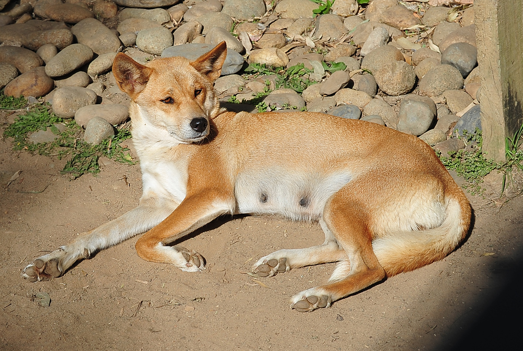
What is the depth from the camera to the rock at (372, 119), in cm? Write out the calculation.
Edge pixels: (360, 118), (385, 124)
Physical size across the line of sight ≈ 33.6 cm
Size in the image = √((385 − 360)² + (124 − 118)²) = 26 px
Focal length ≈ 440 px
Depth = focal length × physical size / size in the image = 440 × 33.6 / 26 = 568.6 cm
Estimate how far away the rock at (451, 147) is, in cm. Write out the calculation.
Edge pixels: (440, 151), (461, 140)
Physical size across the line of sight ≈ 29.2 cm
Size in the image = √((461 − 440)² + (151 − 140)²) = 24 px
Depth = focal length × physical size / size in the image = 440 × 29.2 / 24 = 535.3 cm
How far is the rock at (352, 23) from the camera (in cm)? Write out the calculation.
Edge pixels: (345, 27), (359, 16)
Physical size across the line of sight ≈ 30.6 cm
Size in the image = √((359 − 345)² + (27 − 16)²) = 18 px
Depth = focal length × physical size / size in the image = 440 × 30.6 / 18 = 748.0 cm
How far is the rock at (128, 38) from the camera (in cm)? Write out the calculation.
Edge pixels: (118, 37), (136, 37)
Physical size across the line of sight ≈ 30.6 cm
Size in the image = 136 − 118 = 18 px
Depth = focal length × physical size / size in the image = 440 × 30.6 / 18 = 748.0 cm
